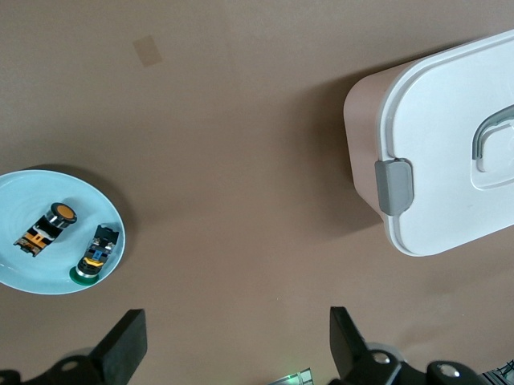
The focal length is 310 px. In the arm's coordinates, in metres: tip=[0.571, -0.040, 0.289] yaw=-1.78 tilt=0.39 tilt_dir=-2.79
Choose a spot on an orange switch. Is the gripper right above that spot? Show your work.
Orange switch: pixel (45, 228)
Where the gripper would land: (205, 157)
Error right in the picture ≈ -0.205 m
Error up in the picture ≈ -0.062 m
Picture right, in the arm's axes = (cos(yaw), sin(yaw)) = (cos(-1.78), sin(-1.78)) = (-0.208, -0.978)
Picture up, in the arm's axes = (-sin(yaw), cos(yaw)) = (0.978, -0.208)
Move = error right × picture right + error up × picture up = -0.205 × (-0.208, -0.978) + (-0.062) × (0.978, -0.208) = (-0.018, 0.213) m
Goal = tip + move = (0.571, -0.040) + (-0.018, 0.213) = (0.553, 0.173) m
Length of the move = √((-0.018)² + 0.213²) = 0.214 m
Lined up (within 0.02 m)? 0.214 ≥ 0.02, so no
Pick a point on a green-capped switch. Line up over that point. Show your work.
Green-capped switch: pixel (95, 255)
Where the gripper would land: (205, 157)
Error right in the picture ≈ -0.158 m
Error up in the picture ≈ -0.110 m
Picture right, in the arm's axes = (cos(yaw), sin(yaw)) = (cos(-1.78), sin(-1.78)) = (-0.208, -0.978)
Picture up, in the arm's axes = (-sin(yaw), cos(yaw)) = (0.978, -0.208)
Move = error right × picture right + error up × picture up = -0.158 × (-0.208, -0.978) + (-0.110) × (0.978, -0.208) = (-0.075, 0.177) m
Goal = tip + move = (0.571, -0.040) + (-0.075, 0.177) = (0.496, 0.137) m
Length of the move = √((-0.075)² + 0.177²) = 0.192 m
Already lined up (within 0.02 m)? 0.192 ≥ 0.02, so no
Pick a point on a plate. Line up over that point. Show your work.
Plate: pixel (32, 275)
Where the gripper would land: (205, 157)
Error right in the picture ≈ -0.257 m
Error up in the picture ≈ -0.149 m
Picture right, in the arm's axes = (cos(yaw), sin(yaw)) = (cos(-1.78), sin(-1.78)) = (-0.208, -0.978)
Picture up, in the arm's axes = (-sin(yaw), cos(yaw)) = (0.978, -0.208)
Move = error right × picture right + error up × picture up = -0.257 × (-0.208, -0.978) + (-0.149) × (0.978, -0.208) = (-0.092, 0.282) m
Goal = tip + move = (0.571, -0.040) + (-0.092, 0.282) = (0.479, 0.242) m
Length of the move = √((-0.092)² + 0.282²) = 0.297 m
Already lined up (within 0.02 m)? 0.297 ≥ 0.02, so no
